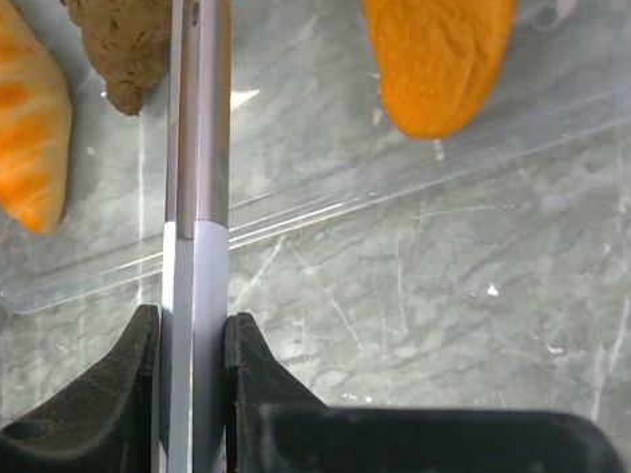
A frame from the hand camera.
Operator: Please tell me the depth of the point at (365, 148) as seen from the camera. Use centimeters.
Robot: The point at (365, 148) sits 28.1 cm from the camera.
Operator: Please tell me the depth of the point at (543, 368) as seen from the camera. Use centimeters.
Robot: The point at (543, 368) sits 27.2 cm from the camera.
Operator: Please tell me the depth of the point at (512, 357) as seen from the camera. Use centimeters.
Robot: The point at (512, 357) sits 27.5 cm from the camera.
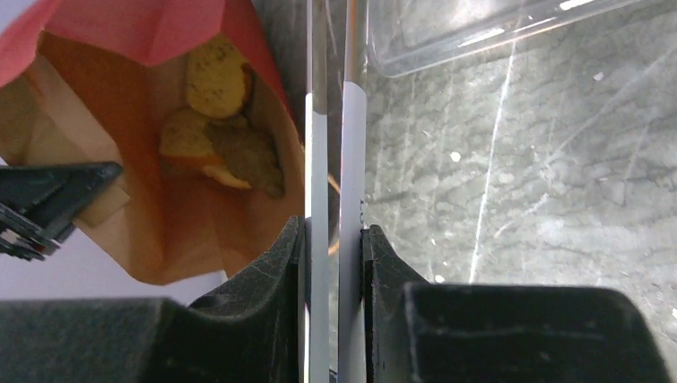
Operator: Please tell me the depth of the point at (6, 204) as seen from the camera. Use centimeters.
Robot: The point at (6, 204) sits 30.5 cm from the camera.
Operator: Please tell me the depth of the point at (282, 187) as seen from the camera. Use centimeters.
Robot: The point at (282, 187) sits 47.1 cm from the camera.
Operator: Please tell me the depth of the point at (136, 54) as seen from the camera. Use centimeters.
Robot: The point at (136, 54) sits 27.5 cm from the camera.
